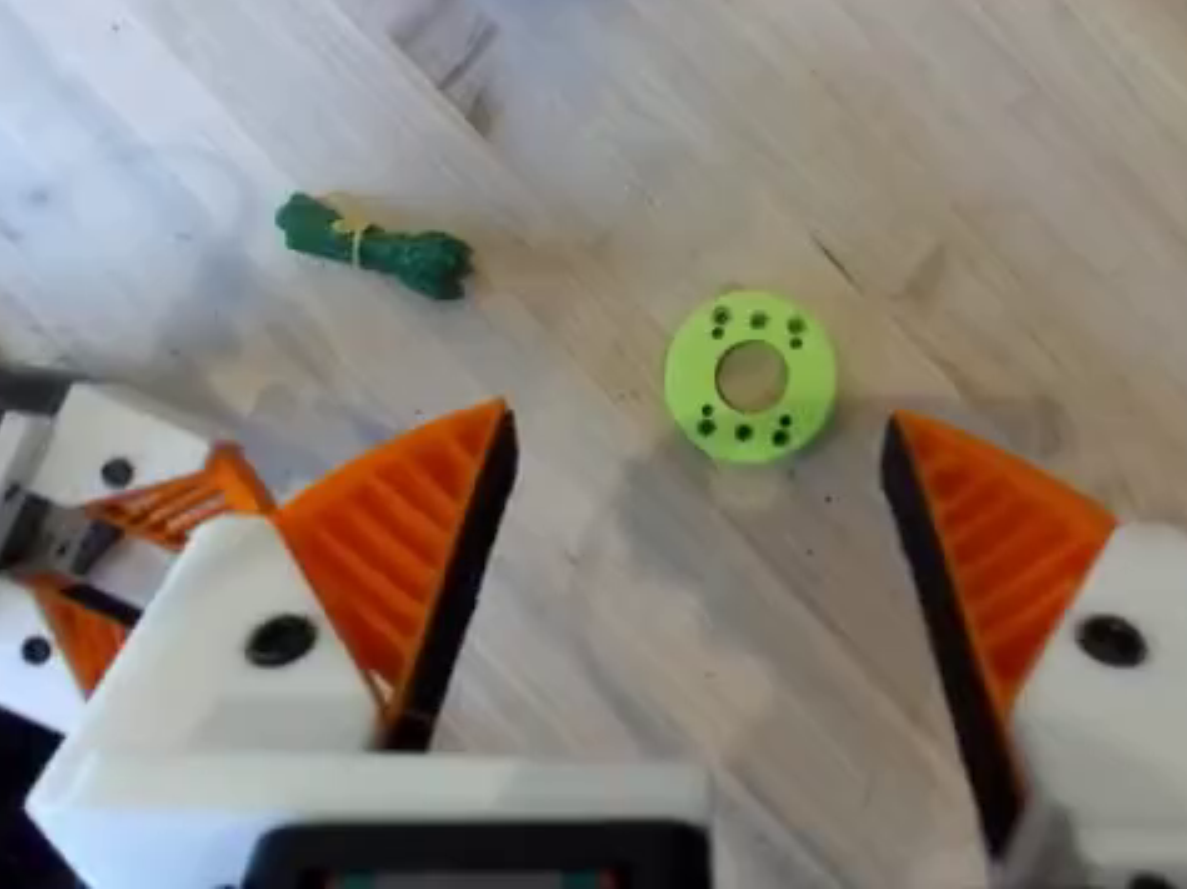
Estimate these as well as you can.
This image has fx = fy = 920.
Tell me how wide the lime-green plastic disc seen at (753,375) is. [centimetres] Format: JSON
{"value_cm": 8.8}
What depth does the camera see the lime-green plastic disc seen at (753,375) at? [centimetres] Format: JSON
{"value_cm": 48.9}
